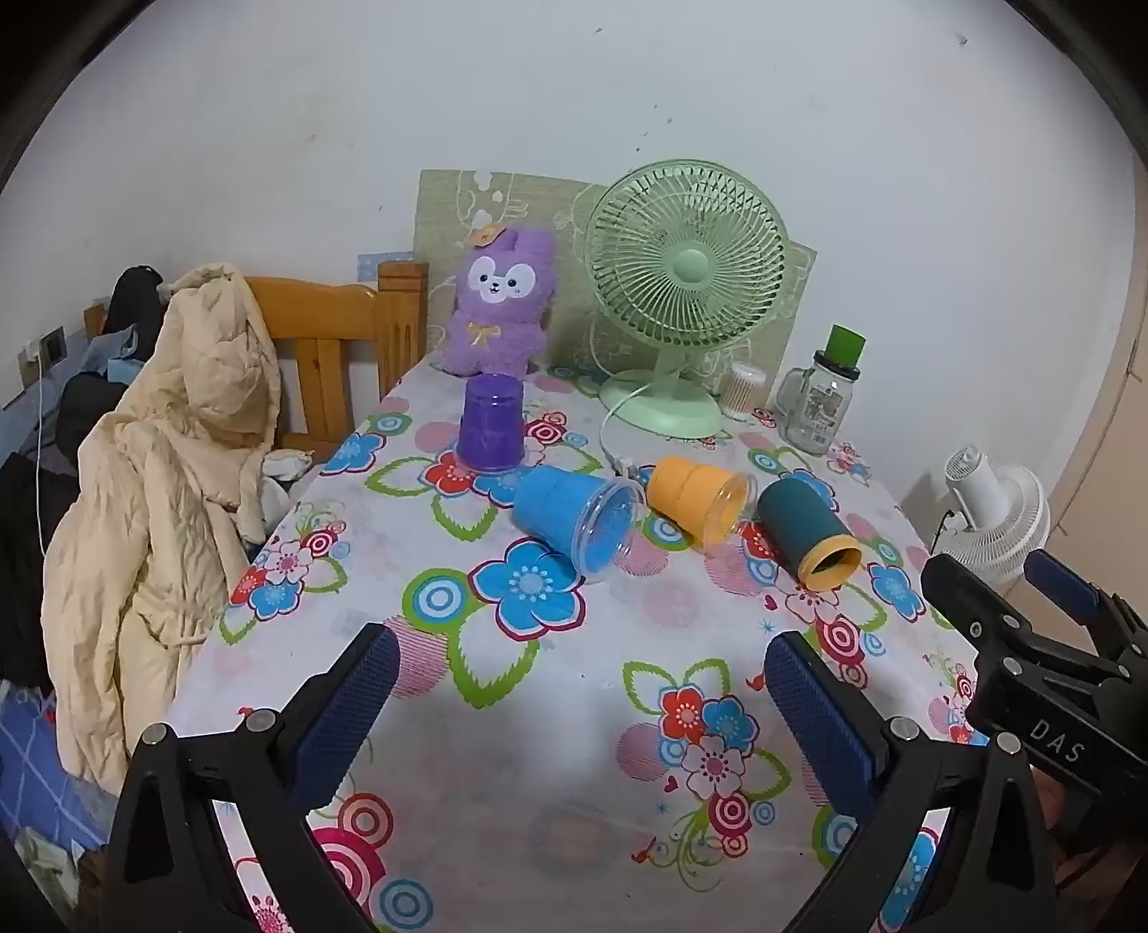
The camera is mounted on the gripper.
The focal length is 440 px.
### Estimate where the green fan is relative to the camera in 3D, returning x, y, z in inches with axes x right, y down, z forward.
4.1, -9.6, 14.4

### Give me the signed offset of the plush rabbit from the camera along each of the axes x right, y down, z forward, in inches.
-3.8, -11.1, 20.2

